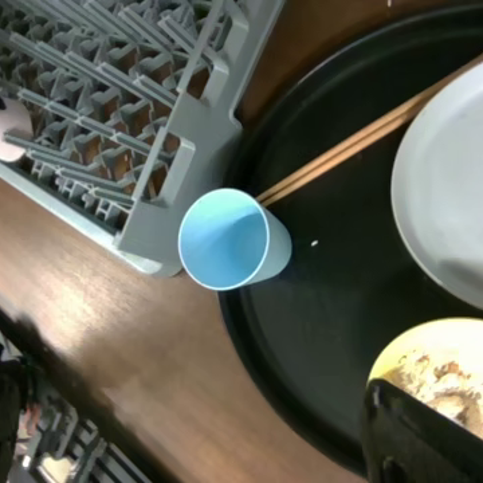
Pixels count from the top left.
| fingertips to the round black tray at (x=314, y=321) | 304 mm |
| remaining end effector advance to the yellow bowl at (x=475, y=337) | 167 mm |
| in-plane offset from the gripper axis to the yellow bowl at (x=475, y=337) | 193 mm to the right, 109 mm down |
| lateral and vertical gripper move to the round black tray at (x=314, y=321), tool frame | 109 mm to the right, 148 mm down |
